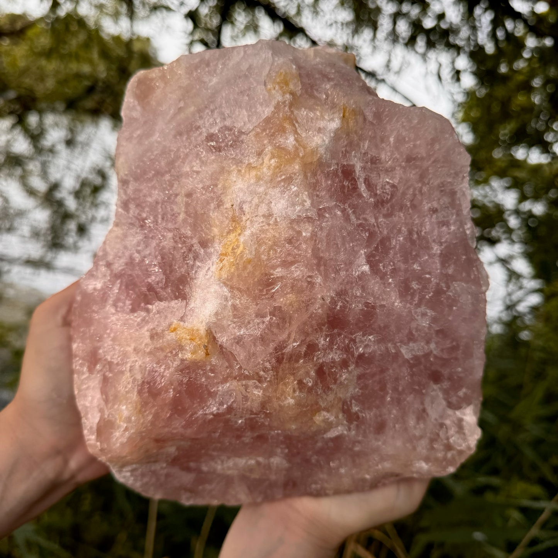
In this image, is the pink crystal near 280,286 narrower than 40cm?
yes

